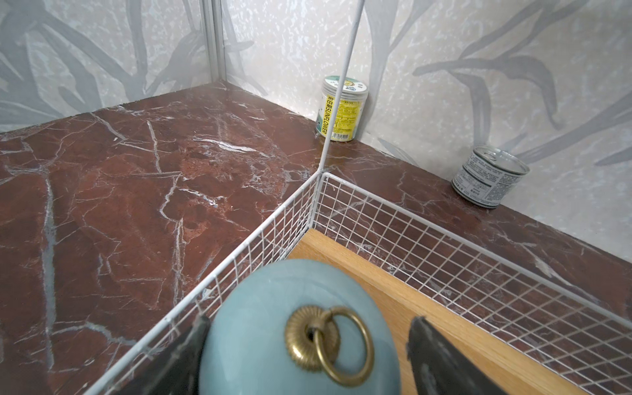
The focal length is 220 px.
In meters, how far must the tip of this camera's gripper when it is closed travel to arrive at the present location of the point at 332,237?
0.169

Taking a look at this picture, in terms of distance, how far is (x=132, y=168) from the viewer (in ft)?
0.941

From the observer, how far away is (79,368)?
148 millimetres

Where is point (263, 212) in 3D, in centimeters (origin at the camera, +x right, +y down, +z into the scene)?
(-5.5, 1.5, 26.9)

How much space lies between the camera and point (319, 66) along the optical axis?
17.52 inches

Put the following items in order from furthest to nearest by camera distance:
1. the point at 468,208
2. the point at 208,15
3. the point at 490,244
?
the point at 208,15, the point at 468,208, the point at 490,244

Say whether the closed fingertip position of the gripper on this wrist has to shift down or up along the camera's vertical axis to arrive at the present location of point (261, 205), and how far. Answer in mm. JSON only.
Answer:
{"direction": "up", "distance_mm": 44}

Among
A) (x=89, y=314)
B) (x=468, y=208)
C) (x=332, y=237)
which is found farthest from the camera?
(x=468, y=208)

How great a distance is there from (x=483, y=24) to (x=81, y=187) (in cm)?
54.6

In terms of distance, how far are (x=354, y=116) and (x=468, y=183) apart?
209 millimetres

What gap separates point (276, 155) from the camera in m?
0.359

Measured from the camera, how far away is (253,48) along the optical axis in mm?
499

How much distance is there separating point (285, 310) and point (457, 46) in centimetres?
41.8

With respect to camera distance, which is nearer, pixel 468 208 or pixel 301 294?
pixel 301 294

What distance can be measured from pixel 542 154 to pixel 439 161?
13.5 cm

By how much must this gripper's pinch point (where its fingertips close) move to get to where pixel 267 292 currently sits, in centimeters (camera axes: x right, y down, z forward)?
(-1.8, -1.3, 0.1)

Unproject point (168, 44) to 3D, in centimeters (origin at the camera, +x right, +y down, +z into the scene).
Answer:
(-29.2, -30.1, 46.4)

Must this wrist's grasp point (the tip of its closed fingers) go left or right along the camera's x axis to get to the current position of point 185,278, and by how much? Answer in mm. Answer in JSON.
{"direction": "left", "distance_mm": 112}

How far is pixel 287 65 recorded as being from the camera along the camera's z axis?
0.478m

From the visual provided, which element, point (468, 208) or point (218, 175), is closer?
point (218, 175)

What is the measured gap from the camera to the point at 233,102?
0.468 meters

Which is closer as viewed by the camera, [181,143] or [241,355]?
[241,355]

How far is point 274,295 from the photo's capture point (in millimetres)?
95

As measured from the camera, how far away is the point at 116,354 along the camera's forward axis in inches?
6.17

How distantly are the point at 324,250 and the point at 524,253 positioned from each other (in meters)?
0.276

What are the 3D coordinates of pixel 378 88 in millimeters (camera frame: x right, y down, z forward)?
(129, -192, 410)

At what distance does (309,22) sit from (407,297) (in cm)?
45.5
